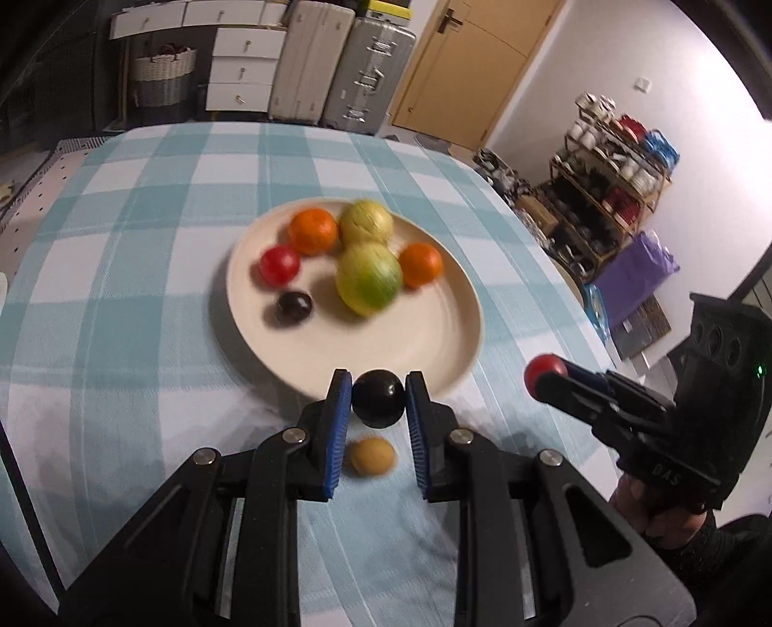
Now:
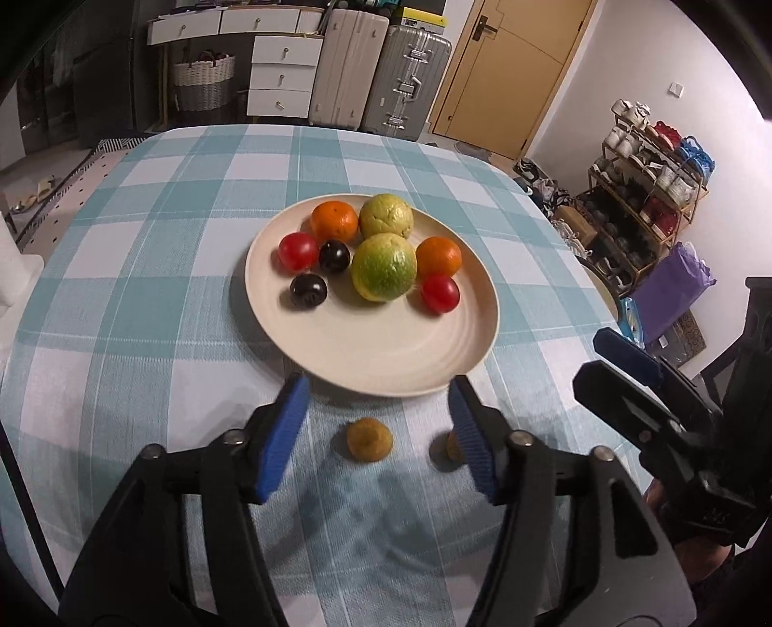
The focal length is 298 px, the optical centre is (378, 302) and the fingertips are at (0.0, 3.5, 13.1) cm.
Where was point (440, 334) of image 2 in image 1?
[427, 341]
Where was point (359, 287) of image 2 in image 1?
[346, 299]
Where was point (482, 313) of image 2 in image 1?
[464, 316]
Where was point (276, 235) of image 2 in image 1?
[254, 246]
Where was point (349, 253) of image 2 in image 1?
[332, 263]
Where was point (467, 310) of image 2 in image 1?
[450, 315]
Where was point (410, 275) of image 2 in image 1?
[396, 284]
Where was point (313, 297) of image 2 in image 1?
[299, 313]
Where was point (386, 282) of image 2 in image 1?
[374, 294]
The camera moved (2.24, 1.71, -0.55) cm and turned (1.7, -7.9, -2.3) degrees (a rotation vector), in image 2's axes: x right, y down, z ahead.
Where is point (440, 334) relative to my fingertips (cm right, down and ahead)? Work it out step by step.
In image 1: (427, 341)
Lens distortion: small
Corrected for the turn = (427, 341) rotated by (-1.7, 7.9, 2.3) degrees = (469, 354)
Shift in x = 469 - 440 = 29 px
Pixels from centre = 469 - 378 = 91 px
Depth = (focal length × move right - pixels from centre × move ahead) / shift = (298 × 2.24 - 91 × (-0.55)) / 29 = (667.52 - (-50.05)) / 29 = 717.57 / 29 = 24.7 cm
Right of the camera = (x - centre x) × depth / focal length = (440 - 378) × 24.7 / 298 = 5.1 cm
Down from the camera = (y - centre y) × depth / focal length = (334 - 302) × 24.7 / 298 = 2.7 cm
Offset = (right, down, depth) - fingertips = (5.1, 2.7, 24.7) - (0.0, 3.5, 13.1) = (5.1, -0.8, 11.6) cm
Between the fingers? no
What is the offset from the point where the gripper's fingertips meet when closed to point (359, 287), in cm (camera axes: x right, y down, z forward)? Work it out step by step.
In image 1: (346, 299)
Lens distortion: small
Corrected for the turn = (346, 299) rotated by (-1.7, 7.9, 2.3) degrees = (387, 307)
Shift in x = 387 - 359 = 28 px
Pixels from centre = 387 - 378 = 9 px
Depth = (focal length × move right - pixels from centre × move ahead) / shift = (298 × 2.24 - 9 × (-0.55)) / 28 = (667.52 - (-4.95)) / 28 = 672.47 / 28 = 24.0 cm
Right of the camera = (x - centre x) × depth / focal length = (359 - 378) × 24.0 / 298 = -1.5 cm
Down from the camera = (y - centre y) × depth / focal length = (287 - 302) × 24.0 / 298 = -1.2 cm
Offset = (right, down, depth) - fingertips = (-1.5, -1.2, 24.0) - (0.0, 3.5, 13.1) = (-1.5, -4.7, 10.9) cm
Between the fingers? no
